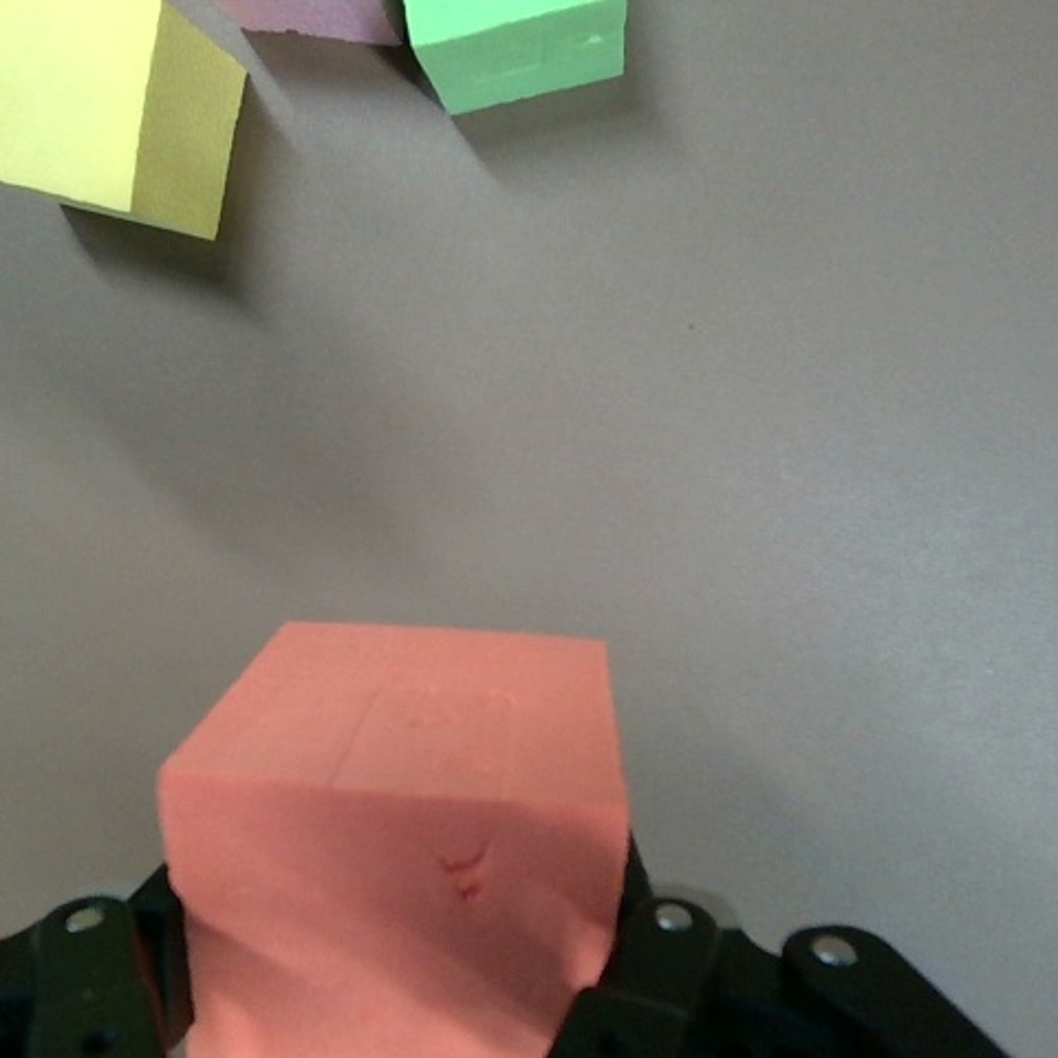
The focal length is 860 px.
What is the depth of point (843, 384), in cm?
29.6
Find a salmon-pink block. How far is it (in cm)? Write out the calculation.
Pixel: (395, 810)
Opposite edges: (166, 840), (627, 840)
Size in the image = 627 - 166 = 461 px
Physical size ≈ 6.1 cm
Depth = focal length * physical size / size in the image = 860 * 6.1 / 461 = 11.4 cm
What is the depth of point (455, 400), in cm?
31.4
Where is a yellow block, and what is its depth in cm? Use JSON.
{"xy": [98, 104], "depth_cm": 24.9}
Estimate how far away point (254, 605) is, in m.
0.34
